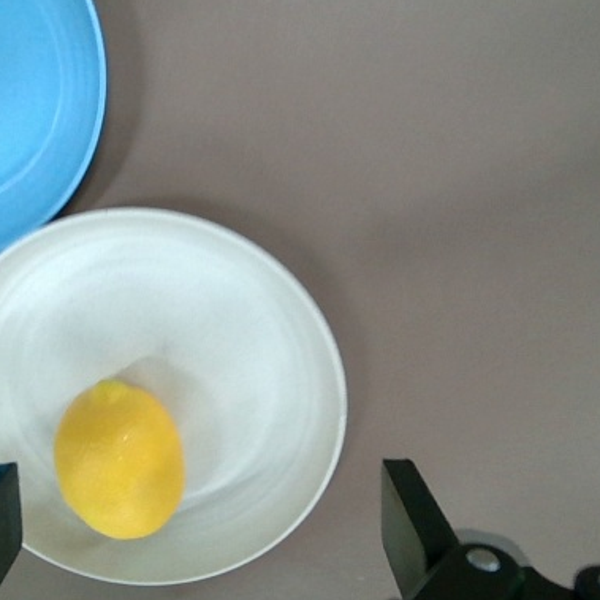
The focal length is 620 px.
Question: To line the hand up with the plate at 162,301, how far left or right, and how far up or down, in inches?
Answer: left 1.2 in; up 0.4 in

Question: How far off are the gripper fingertips from the lemon at 119,459, in inches?
Answer: about 5.9 in

Question: Forward gap along the gripper's axis between gripper tips and the plate at 162,301, in inches?
Answer: about 6.9 in

